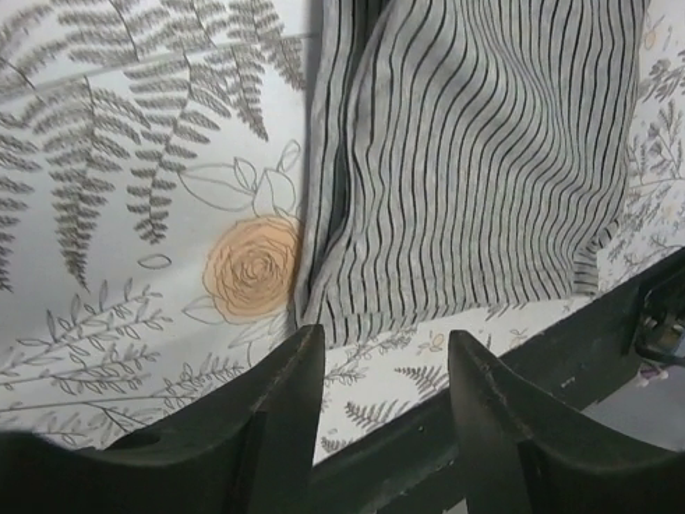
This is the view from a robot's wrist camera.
Q1. How far past the fingertips, in the pointing direction, is the striped fabric near 476,92?
A. 6.4 centimetres
B. 9.1 centimetres
A1. B. 9.1 centimetres

Q2. Do we move right or left to line up with the striped fabric near 476,92?
A. right
B. left
A2. A. right

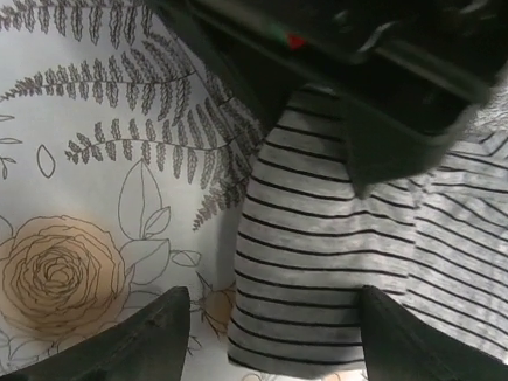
Q3. How far past the fingertips, in the pointing direction, is the striped cloth near 456,240?
A. 2.1 centimetres
B. 3.5 centimetres
C. 1.3 centimetres
A3. B. 3.5 centimetres

Q4. Do we move right or left to line up with the striped cloth near 456,240?
A. left
B. right
A4. B. right

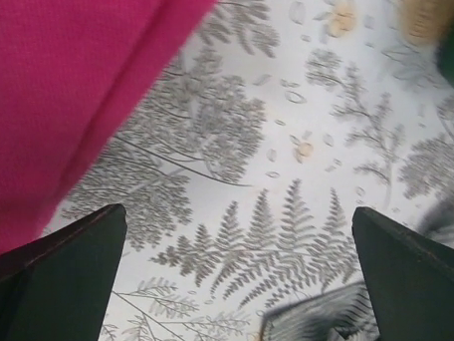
Q5. How far past the fingertips, in the pointing direction, is the fabric near 58,21? Give it in centimetres.
A5. 1.5 centimetres

Q6. Do we move right or left to line up with the fabric near 58,21?
A. left
B. right
A6. A. left

